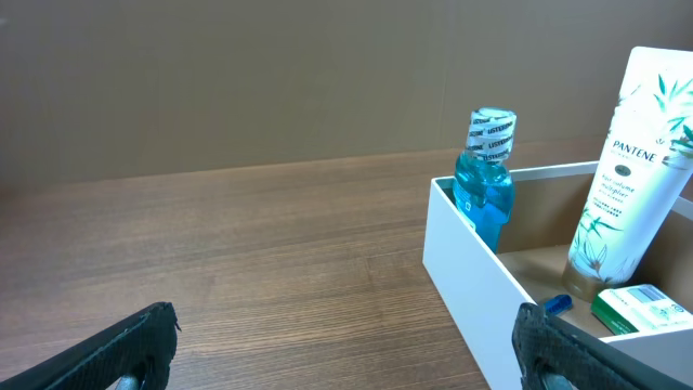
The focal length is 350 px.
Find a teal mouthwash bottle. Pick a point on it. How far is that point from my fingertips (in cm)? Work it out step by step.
Where the fingertips would meet: at (343, 320), depth: about 9.5 cm
Teal mouthwash bottle: at (482, 187), depth: about 25.6 cm
Forward = object depth - fingertip depth = 25.6 - 9.5 = 16.1 cm
Right of the fingertips: about 10.0 cm
Down from the fingertips: about -4.0 cm
Distance = sqrt(forward^2 + right^2 + down^2) = sqrt(16.1^2 + 10.0^2 + (-4.0)^2) = 19.4 cm
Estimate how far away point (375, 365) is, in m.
0.273
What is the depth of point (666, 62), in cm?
24.4
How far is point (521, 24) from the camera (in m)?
0.553
